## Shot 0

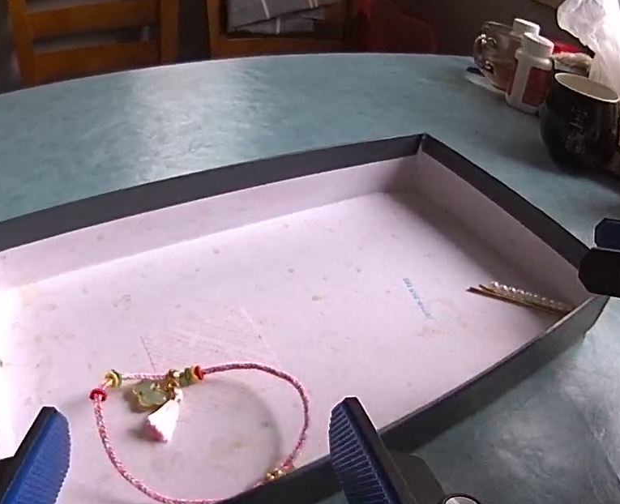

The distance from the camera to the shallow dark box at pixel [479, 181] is 12 in.
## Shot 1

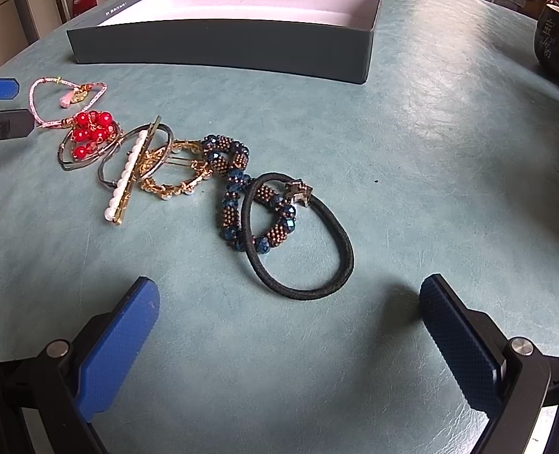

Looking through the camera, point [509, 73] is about 9 in away.
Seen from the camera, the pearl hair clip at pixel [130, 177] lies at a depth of 6 in.
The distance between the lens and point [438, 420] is 3 in.
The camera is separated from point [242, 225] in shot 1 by 5 in.
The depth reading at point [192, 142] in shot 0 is 15 in.
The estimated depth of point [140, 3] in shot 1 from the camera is 12 in.
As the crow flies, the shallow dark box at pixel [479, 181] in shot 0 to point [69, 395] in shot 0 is 10 in.
